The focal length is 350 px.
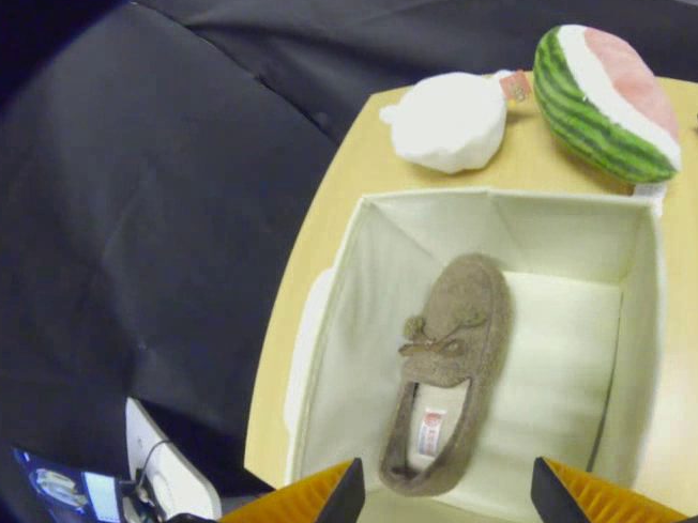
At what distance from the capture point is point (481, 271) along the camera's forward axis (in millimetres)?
257

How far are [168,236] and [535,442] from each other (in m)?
0.886

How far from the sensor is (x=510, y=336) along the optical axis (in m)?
0.279

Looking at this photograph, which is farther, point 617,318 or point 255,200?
point 255,200

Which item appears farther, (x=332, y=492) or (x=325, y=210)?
(x=325, y=210)

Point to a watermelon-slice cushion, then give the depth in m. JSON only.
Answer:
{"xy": [608, 101], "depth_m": 0.216}

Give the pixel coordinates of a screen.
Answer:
[84,496]

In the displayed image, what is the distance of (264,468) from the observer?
16.45 inches

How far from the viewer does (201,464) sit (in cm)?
83.0

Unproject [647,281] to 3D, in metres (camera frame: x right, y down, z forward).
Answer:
(0.159, 0.006, 0.136)

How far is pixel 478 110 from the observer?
1.077ft

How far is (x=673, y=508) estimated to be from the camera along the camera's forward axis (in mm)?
113

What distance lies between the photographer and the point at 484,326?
23.0 cm

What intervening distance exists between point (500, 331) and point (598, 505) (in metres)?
0.174

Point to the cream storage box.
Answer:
(640,309)

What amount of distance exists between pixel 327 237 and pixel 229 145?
1.651ft

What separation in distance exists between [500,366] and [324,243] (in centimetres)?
32.6

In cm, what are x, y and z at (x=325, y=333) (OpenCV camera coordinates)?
(-1.6, 5.1, 21.8)

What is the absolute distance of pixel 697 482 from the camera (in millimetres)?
111

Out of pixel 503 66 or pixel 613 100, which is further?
pixel 503 66
